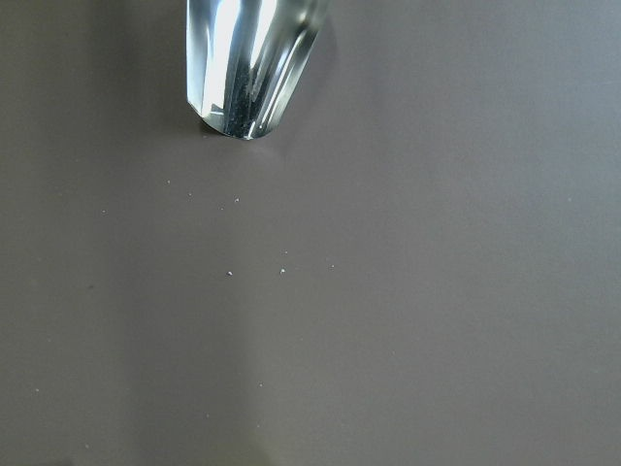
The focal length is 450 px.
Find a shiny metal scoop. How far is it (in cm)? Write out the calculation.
Position in the image: (248, 46)
Edge pixels: (187, 69), (302, 69)
Span in the image = 302 - 187 = 115 px
Physical span ~ 8.1 cm
Distance = focal length * physical span / span in the image = 450 * 8.1 / 115 = 31.7 cm
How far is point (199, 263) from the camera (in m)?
0.34
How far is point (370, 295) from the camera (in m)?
0.34
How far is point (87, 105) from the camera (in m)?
0.34
